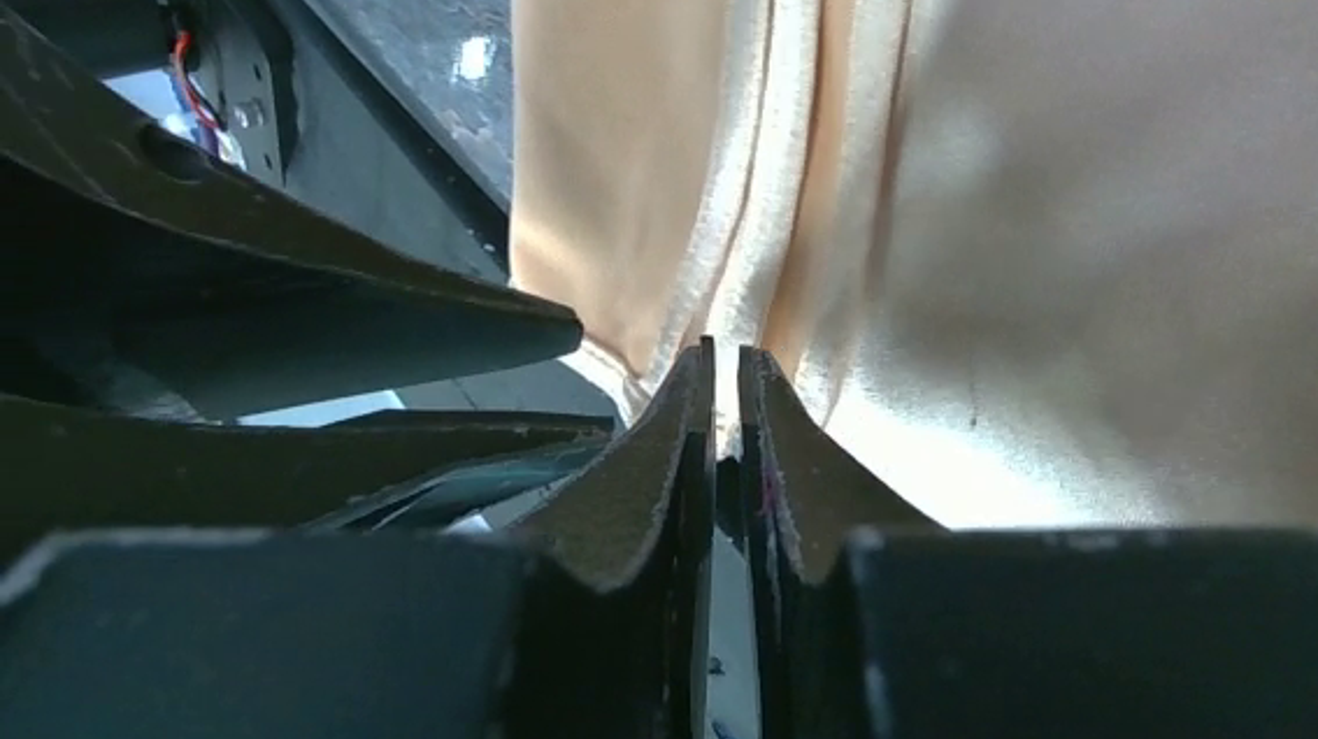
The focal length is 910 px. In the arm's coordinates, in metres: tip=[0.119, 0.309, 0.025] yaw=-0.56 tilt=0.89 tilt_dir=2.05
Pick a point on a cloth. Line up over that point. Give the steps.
Cloth: pixel (1005, 47)
Going straight down, the gripper lands at: (747, 357)
Gap right in the image ≈ 0.037 m
Gap up in the image ≈ 0.059 m
Image right, in the arm's axes = (cos(yaw), sin(yaw)) = (cos(-0.56), sin(-0.56)) = (0.847, -0.531)
Image up, in the arm's axes = (-sin(yaw), cos(yaw)) = (0.531, 0.847)
Move = gap right × image right + gap up × image up = 0.037 × (0.847, -0.531) + 0.059 × (0.531, 0.847) = (0.063, 0.030) m
Target = tip + move = (0.119, 0.309) + (0.063, 0.030) = (0.182, 0.339) m
Distance to move = √(0.063² + 0.030²) = 0.070 m
Already lined up (within 0.02 m)? 0.070 ≥ 0.02, so no
